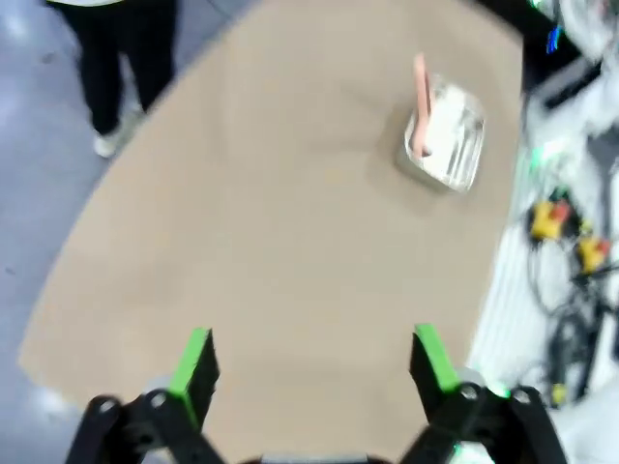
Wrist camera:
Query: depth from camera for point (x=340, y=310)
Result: 46.0 cm
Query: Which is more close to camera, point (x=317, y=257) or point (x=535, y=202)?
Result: Point (x=317, y=257)
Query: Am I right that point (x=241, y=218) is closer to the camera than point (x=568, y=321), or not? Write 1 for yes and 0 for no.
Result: 1
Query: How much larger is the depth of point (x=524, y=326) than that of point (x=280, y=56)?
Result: 15.7 cm
